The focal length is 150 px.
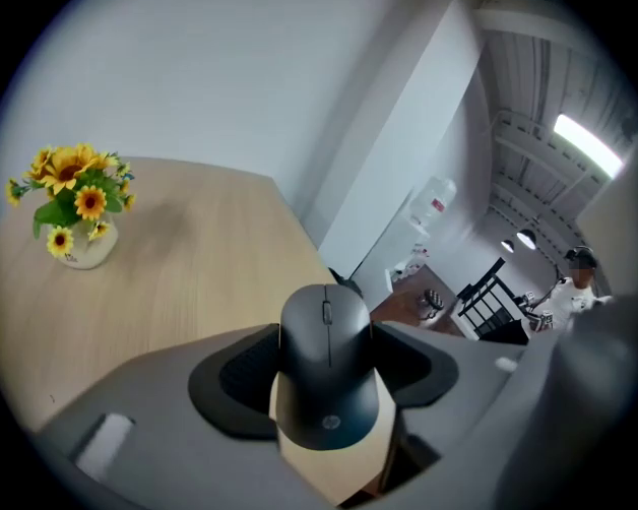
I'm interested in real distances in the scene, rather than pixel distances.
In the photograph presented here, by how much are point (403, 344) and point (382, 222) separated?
1.075 meters

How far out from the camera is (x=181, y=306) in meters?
0.152

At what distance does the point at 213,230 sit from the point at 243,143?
564mm

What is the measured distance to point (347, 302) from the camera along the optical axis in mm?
106

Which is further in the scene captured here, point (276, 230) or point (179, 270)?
point (276, 230)

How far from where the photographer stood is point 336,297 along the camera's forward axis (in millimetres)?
106

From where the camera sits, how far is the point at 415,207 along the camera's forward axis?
110.8 centimetres

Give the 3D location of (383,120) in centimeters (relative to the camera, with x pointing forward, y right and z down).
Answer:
(54.0, 29.8, -62.3)

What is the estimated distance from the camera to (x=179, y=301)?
0.510 ft

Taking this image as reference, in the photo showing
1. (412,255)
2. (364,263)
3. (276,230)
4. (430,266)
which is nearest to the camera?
(276,230)

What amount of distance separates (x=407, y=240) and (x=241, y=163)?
1.270 metres

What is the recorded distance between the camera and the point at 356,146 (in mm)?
679

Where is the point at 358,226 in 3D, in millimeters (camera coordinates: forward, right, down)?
(939, 246, -182)

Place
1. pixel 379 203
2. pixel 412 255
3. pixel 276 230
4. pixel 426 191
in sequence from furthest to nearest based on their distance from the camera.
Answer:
pixel 412 255
pixel 426 191
pixel 379 203
pixel 276 230

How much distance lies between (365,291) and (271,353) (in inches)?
59.01

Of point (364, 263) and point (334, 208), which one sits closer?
point (334, 208)

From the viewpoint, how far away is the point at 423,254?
2232 millimetres

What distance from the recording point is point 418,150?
0.700 metres

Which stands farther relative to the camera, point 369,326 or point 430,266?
point 430,266

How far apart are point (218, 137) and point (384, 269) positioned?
1.481 metres

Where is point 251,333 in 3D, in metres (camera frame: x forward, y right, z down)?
(0.084, -0.041, 0.048)

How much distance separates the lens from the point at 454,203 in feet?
6.150
